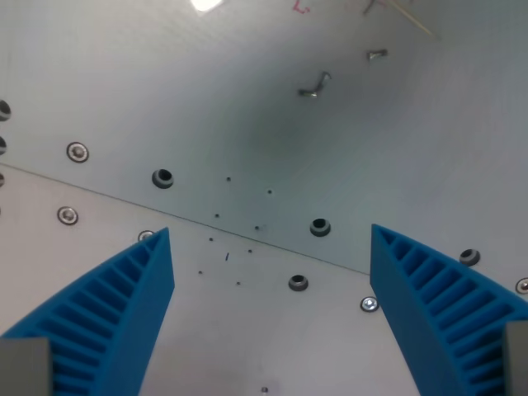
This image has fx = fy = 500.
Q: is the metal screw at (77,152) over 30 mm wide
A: no
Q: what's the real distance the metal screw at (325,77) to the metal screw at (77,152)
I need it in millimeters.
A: approximately 208 mm
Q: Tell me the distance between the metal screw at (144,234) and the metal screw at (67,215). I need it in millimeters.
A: approximately 67 mm
